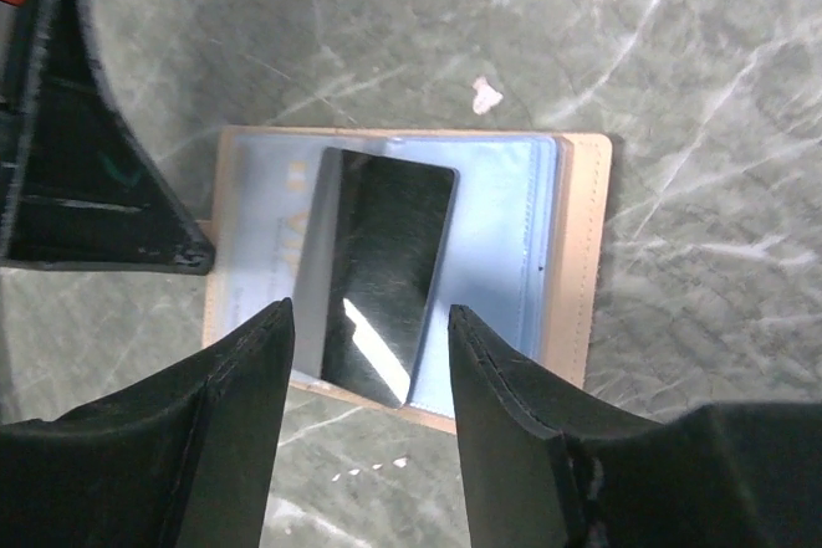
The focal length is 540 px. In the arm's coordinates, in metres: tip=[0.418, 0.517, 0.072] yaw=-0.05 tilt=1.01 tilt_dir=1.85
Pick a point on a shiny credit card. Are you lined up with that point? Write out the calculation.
Shiny credit card: at (381, 277)
Going straight down, the gripper lands at: (427, 308)
Error right in the picture ≈ -0.018 m
Error up in the picture ≈ 0.011 m
Picture right, in the arm's axes = (cos(yaw), sin(yaw)) = (cos(-0.05), sin(-0.05)) = (0.999, -0.050)
Picture up, in the arm's axes = (-sin(yaw), cos(yaw)) = (0.050, 0.999)
Move = error right × picture right + error up × picture up = -0.018 × (0.999, -0.050) + 0.011 × (0.050, 0.999) = (-0.017, 0.012) m
Goal = tip + move = (0.418, 0.517) + (-0.017, 0.012) = (0.401, 0.529) m
Length of the move = √((-0.017)² + 0.012²) = 0.021 m
Lined up (within 0.02 m)? 0.021 ≥ 0.02, so no
